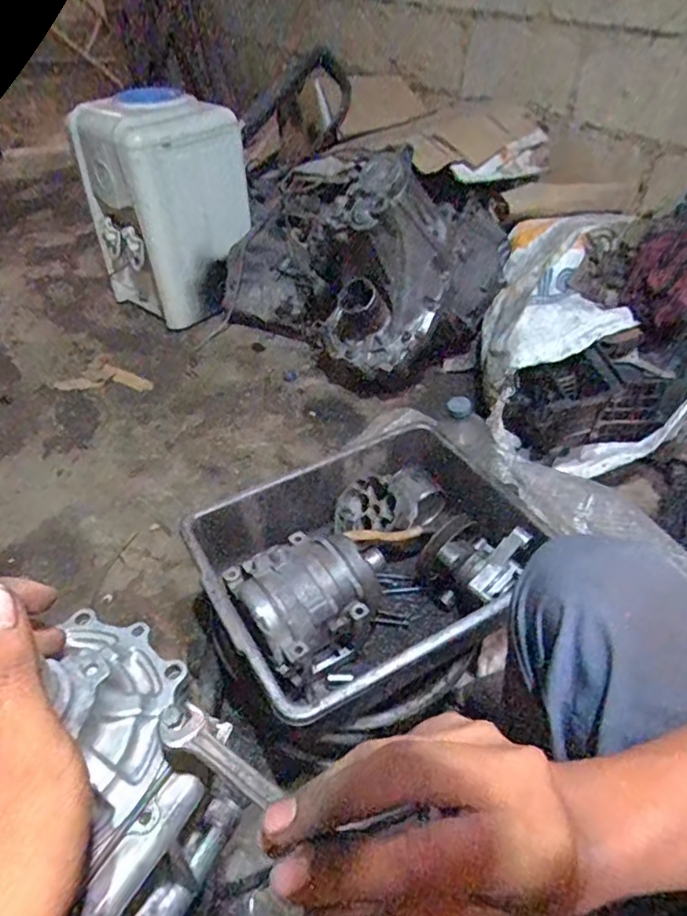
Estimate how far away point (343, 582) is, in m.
0.674
